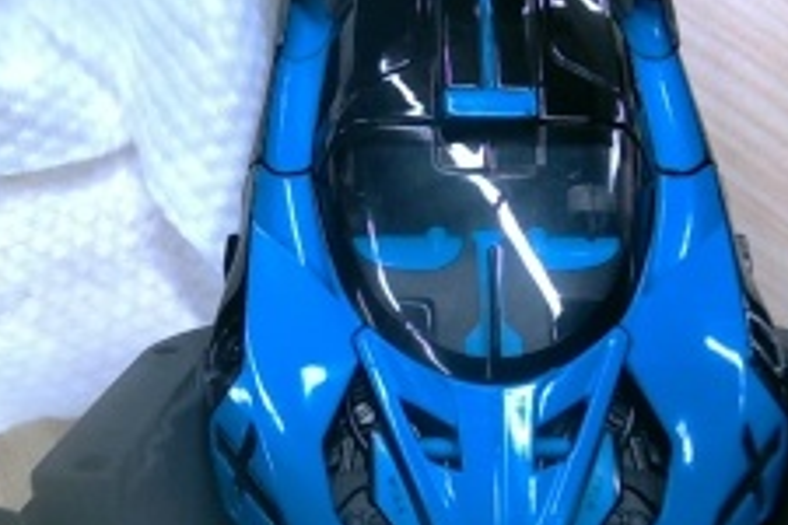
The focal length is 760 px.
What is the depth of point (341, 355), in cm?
8.9
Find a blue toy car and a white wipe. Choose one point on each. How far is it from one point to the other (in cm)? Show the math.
Blue toy car: at (495, 358), depth ~ 8.9 cm
White wipe: at (64, 50), depth ~ 12.7 cm
Gap across the image ~ 8.5 cm
Depth gap = 12.7 - 8.9 = 3.8 cm
Total distance = sqrt(gap across the image**2 + depth gap**2) = sqrt(8.5**2 + 3.8**2) = 9.3 cm
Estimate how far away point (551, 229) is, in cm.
9.6
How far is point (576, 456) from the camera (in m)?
0.085
